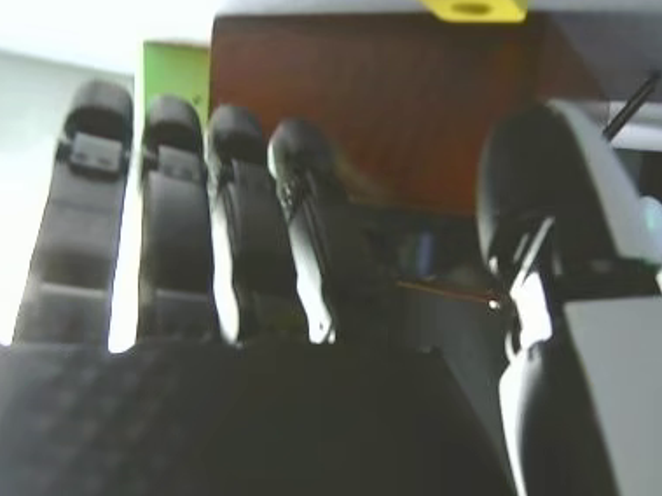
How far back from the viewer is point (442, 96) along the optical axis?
18.5cm

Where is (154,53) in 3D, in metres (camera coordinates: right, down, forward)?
(-0.093, -0.103, 0.303)

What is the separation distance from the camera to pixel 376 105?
0.194 m

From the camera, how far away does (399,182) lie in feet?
0.615

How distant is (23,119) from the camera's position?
1.430ft

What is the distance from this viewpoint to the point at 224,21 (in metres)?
0.225

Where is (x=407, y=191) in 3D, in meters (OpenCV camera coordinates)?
(0.026, -0.019, 0.186)

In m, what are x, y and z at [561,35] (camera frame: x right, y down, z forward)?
(0.080, -0.074, 0.192)

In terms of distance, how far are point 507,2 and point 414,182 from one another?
0.063 m

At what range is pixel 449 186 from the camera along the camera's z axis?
0.592ft

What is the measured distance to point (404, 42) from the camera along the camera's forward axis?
19.2 centimetres

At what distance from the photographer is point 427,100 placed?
18.7 centimetres

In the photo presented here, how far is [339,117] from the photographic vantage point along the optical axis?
0.199 meters
